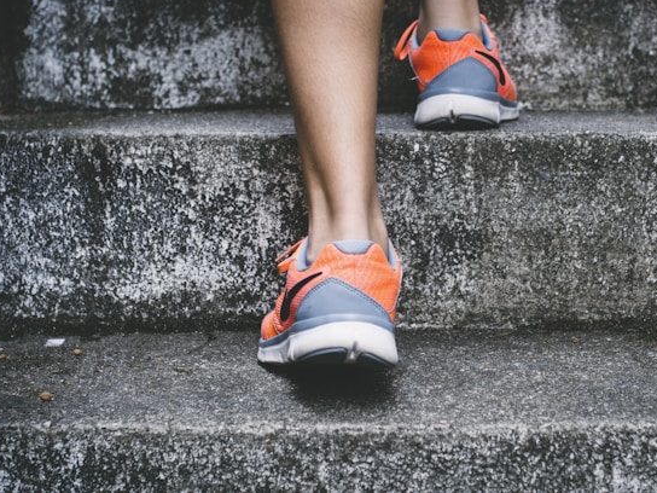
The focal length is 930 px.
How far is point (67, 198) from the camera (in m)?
0.782
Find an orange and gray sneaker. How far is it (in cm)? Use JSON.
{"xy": [335, 307], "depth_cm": 64.7}
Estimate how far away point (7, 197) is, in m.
0.781
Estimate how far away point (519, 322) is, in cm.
79.2
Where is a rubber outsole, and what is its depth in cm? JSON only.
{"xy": [333, 347], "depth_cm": 64.0}
